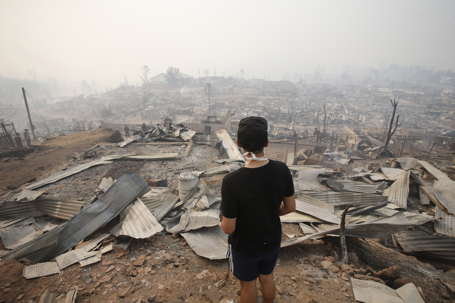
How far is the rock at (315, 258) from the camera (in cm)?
254.9
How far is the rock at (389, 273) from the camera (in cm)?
219.5
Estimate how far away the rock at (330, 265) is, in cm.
237.3
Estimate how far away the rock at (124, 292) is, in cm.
204.3
